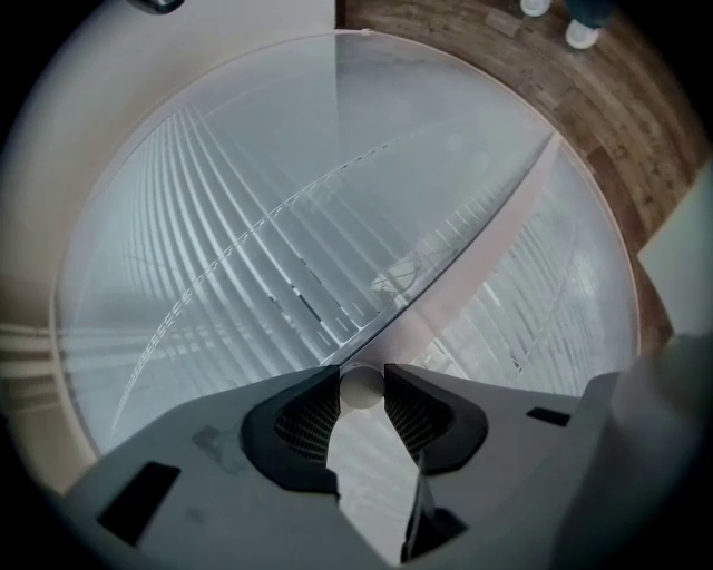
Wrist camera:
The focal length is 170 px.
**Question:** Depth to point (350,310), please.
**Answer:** approx. 13.9 centimeters

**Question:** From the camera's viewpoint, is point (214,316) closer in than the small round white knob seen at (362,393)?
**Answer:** no

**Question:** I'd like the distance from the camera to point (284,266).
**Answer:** approx. 14.5 centimeters

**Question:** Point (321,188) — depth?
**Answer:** approx. 15.8 centimeters

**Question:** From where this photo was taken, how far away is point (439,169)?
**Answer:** approx. 16.9 centimeters

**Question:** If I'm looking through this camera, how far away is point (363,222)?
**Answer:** approx. 15.3 centimeters

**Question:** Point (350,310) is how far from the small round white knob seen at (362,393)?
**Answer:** approx. 6.5 centimeters

